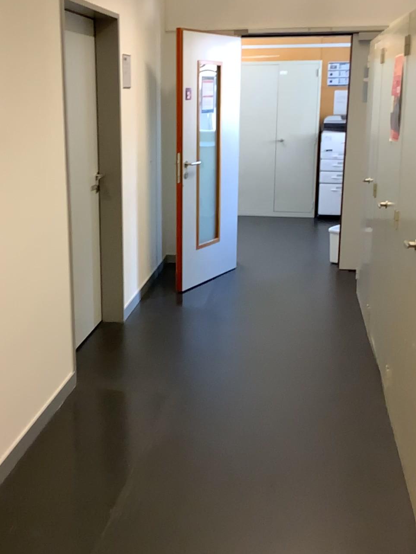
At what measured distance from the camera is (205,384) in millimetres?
3759

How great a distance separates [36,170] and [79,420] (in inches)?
47.6

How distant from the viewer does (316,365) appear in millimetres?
4017

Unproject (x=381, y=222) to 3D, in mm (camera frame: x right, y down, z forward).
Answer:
(959, -304, 3861)

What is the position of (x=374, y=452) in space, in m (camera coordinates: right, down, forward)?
(0.72, 0.76, 3.10)

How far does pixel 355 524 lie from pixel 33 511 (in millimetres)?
1194

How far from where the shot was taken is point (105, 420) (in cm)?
335

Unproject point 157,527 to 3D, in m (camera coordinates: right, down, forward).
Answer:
(-0.19, 0.90, 2.56)

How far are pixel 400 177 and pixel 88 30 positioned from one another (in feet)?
7.72

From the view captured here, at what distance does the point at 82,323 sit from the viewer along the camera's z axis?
444 centimetres

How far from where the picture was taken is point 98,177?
447 cm

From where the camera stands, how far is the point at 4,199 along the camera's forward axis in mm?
2735

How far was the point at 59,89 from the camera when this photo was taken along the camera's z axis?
10.9 ft

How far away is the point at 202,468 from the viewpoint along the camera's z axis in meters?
2.94

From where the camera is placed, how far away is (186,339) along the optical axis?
4423 millimetres

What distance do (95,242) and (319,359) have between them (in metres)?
1.61
